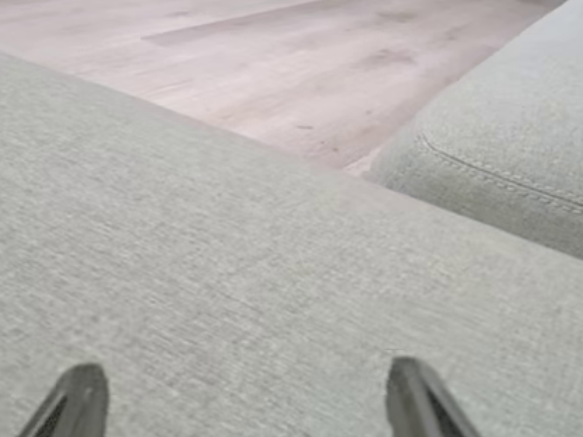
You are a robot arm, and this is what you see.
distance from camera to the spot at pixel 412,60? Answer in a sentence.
In camera coordinates, the spot at pixel 412,60 has a depth of 1.959m.
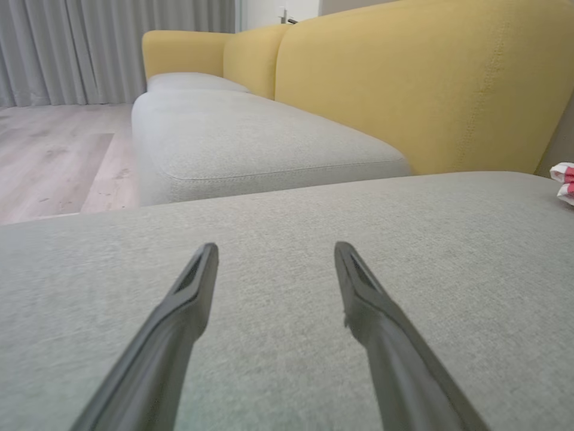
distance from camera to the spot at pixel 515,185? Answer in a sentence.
In camera coordinates, the spot at pixel 515,185 has a depth of 0.421m.
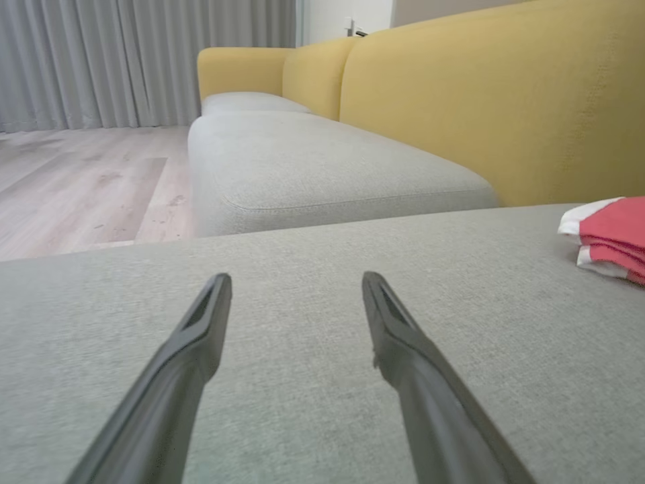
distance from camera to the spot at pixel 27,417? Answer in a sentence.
In camera coordinates, the spot at pixel 27,417 has a depth of 0.127m.
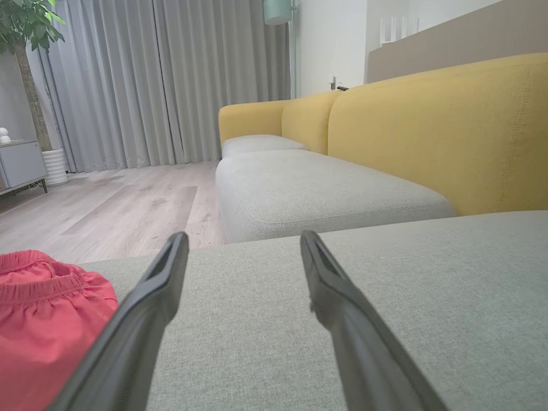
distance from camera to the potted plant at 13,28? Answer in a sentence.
In camera coordinates, the potted plant at 13,28 has a depth of 2.240m.
